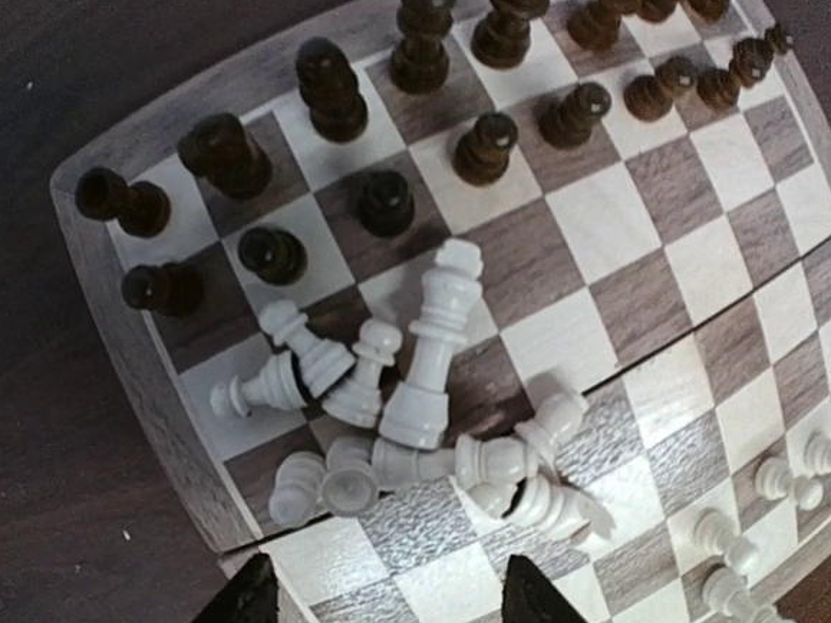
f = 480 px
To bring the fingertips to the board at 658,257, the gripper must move 3.3 inches to the right, 2.0 inches up and 2.8 inches forward.
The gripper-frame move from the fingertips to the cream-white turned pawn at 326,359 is 0.7 inches to the left, 1.1 inches up and 1.8 inches forward.
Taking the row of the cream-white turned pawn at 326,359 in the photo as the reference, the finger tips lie below it.
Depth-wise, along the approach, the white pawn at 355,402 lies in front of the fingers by 1.6 inches.
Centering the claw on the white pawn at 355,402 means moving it 0.4 inches to the left and 0.7 inches up.
